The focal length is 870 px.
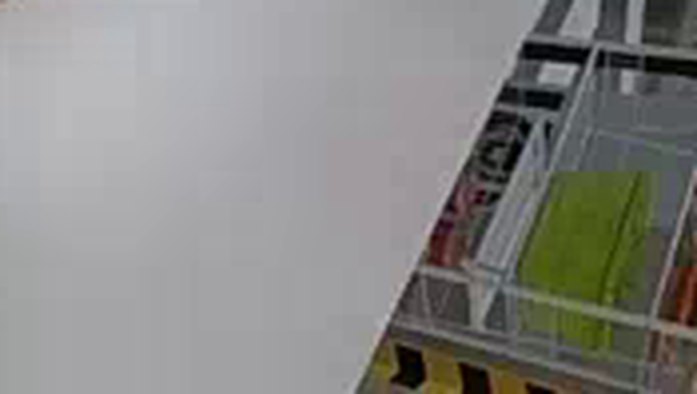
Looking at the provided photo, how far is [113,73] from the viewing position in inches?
12.72

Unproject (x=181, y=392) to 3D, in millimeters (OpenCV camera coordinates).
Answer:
(-83, 96, 412)

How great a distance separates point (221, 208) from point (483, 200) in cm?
207.2

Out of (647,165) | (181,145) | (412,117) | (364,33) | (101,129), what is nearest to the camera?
(101,129)

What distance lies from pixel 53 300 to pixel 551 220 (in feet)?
5.391

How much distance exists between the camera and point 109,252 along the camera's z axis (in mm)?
340

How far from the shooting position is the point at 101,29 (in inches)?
12.32

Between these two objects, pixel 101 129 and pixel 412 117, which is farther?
pixel 412 117

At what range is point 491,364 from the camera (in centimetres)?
238.0

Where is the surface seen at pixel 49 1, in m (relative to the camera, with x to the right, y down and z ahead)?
(-0.100, -0.065, 0.287)

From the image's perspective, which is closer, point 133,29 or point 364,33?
point 133,29

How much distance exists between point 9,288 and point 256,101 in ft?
0.569

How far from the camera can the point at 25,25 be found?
279 mm

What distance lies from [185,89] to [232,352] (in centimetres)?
15.4

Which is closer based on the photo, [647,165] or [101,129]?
[101,129]

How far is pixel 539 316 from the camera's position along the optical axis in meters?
1.930

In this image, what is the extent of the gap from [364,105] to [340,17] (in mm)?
71

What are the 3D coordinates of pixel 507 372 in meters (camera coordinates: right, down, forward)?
(0.409, 0.464, 2.311)

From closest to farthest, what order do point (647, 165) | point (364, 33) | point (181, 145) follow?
point (181, 145) → point (364, 33) → point (647, 165)

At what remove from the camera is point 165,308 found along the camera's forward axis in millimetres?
385

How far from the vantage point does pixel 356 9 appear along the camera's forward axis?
1.672ft

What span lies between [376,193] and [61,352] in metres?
0.308

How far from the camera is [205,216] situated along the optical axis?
0.402 m
